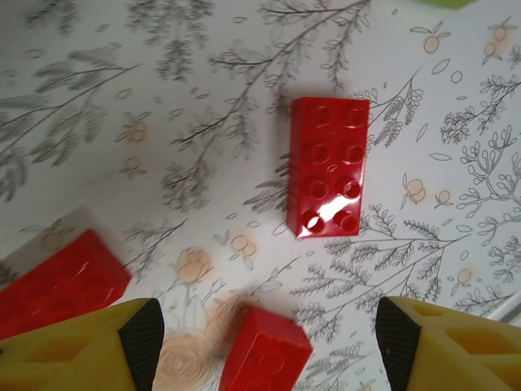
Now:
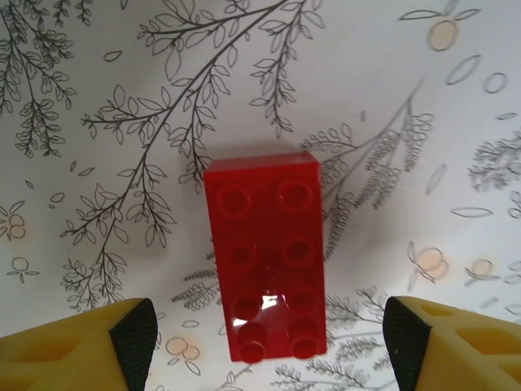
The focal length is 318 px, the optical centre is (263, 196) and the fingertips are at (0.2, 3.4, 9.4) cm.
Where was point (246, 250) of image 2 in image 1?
[325, 149]
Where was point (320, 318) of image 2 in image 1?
[359, 206]
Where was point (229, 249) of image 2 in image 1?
[313, 149]
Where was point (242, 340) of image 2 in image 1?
[312, 216]
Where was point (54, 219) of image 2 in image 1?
[169, 129]
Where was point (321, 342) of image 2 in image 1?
[358, 224]
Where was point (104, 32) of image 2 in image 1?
[237, 4]
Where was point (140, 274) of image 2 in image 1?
[224, 179]
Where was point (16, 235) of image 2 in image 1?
[136, 138]
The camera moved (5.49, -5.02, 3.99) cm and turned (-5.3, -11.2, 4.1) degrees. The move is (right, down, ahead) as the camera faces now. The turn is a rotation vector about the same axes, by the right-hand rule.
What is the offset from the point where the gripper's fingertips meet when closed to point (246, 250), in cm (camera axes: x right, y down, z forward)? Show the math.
Same point in image 1: (325, 149)
Lens distortion: small
Without the rotation = (325, 149) rotated by (5.3, 11.2, -4.1) degrees = (390, 108)
Parallax in x = 390 - 246 = 144 px
Pixels from centre = 390 - 263 = 127 px
Depth = (focal length × move right - pixels from centre × move ahead) / parallax = (318 × 5.49 - 127 × 3.99) / 144 = (1745.82 - 506.73) / 144 = 1239.09 / 144 = 8.6 cm
Right of the camera = (x - centre x) × depth / focal length = (246 - 263) × 8.6 / 318 = -0.5 cm
Down from the camera = (y - centre y) × depth / focal length = (250 - 196) × 8.6 / 318 = 1.5 cm
Offset = (right, down, depth) - fingertips = (-0.5, 1.5, 8.6) - (0.2, 3.4, 9.4) = (-0.7, -1.9, -0.8) cm
Between the fingers? no
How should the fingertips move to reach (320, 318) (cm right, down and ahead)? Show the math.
Same point in image 1: (359, 206)
Lens distortion: small
Without the rotation = (359, 206) rotated by (5.3, 11.2, -4.1) degrees = (432, 166)
Parallax in y = 166 - 318 = -152 px
Pixels from centre = 166 - 196 = -30 px
Depth = (focal length × move down - pixels from centre × move ahead) / parallax = (318 × (-5.02) - (-30) × 3.99) / (-152) = (-1596.36 - (-119.7)) / (-152) = -1476.66 / (-152) = 9.7 cm
Right of the camera = (x - centre x) × depth / focal length = (320 - 263) × 9.7 / 318 = 1.7 cm
Down from the camera = (y - centre y) × depth / focal length = (318 - 196) × 9.7 / 318 = 3.7 cm
Offset = (right, down, depth) - fingertips = (1.7, 3.7, 9.7) - (0.2, 3.4, 9.4) = (1.5, 0.3, 0.3) cm
Between the fingers? yes
